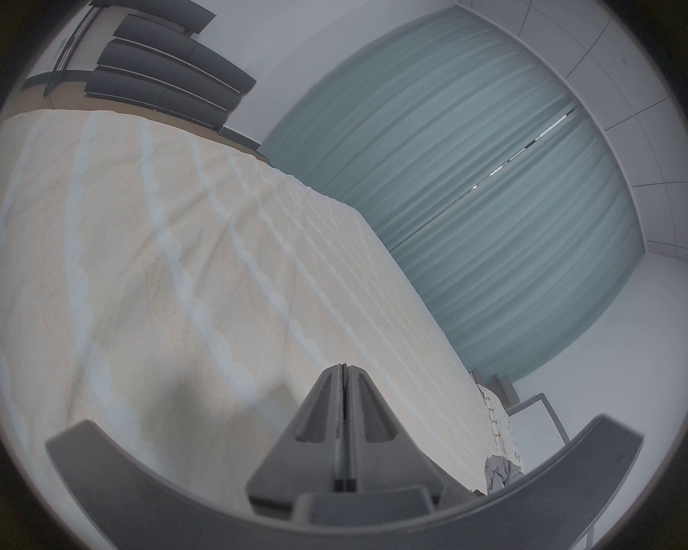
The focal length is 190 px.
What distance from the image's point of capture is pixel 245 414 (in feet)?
0.310

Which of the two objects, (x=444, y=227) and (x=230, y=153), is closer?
(x=230, y=153)

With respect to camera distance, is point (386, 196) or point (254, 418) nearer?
point (254, 418)

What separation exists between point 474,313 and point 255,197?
5.053 ft

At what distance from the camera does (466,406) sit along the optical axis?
1.709 feet

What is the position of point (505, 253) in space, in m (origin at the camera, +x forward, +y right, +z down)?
(1.060, 1.151, -0.156)

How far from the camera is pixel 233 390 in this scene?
99mm

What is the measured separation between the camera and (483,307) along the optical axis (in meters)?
1.188

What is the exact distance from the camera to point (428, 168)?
1156 millimetres

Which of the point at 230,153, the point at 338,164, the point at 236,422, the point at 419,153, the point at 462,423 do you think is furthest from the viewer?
the point at 338,164

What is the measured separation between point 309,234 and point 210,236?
0.204 m

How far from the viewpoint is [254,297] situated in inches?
6.37

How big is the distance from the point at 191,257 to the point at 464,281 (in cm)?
147.9

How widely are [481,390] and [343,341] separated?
1.482m

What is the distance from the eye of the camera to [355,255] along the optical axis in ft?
1.627

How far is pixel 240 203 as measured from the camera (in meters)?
0.223

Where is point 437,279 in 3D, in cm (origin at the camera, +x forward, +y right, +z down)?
(127.4, 69.2, 3.1)

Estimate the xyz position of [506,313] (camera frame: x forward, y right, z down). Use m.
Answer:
(1.130, 1.252, 0.296)

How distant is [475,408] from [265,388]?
986 millimetres

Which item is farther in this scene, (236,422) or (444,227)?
(444,227)

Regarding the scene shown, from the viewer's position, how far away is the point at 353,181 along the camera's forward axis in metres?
1.377

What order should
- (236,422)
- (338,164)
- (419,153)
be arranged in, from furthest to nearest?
(338,164), (419,153), (236,422)

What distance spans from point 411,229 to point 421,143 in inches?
26.10
